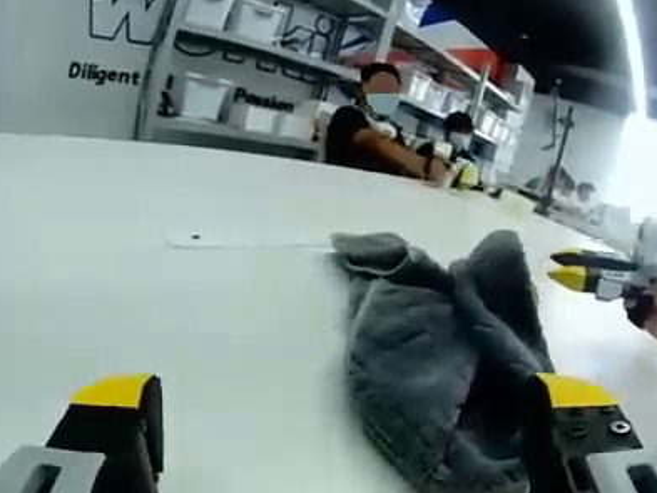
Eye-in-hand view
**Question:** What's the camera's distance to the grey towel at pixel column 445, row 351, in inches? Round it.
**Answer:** 8 inches

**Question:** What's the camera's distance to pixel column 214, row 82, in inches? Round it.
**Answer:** 76 inches

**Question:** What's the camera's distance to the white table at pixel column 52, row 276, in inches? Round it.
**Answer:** 9 inches

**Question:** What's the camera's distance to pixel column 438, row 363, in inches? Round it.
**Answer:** 8 inches

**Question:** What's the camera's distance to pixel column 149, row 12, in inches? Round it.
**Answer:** 71 inches

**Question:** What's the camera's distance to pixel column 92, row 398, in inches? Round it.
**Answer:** 3 inches

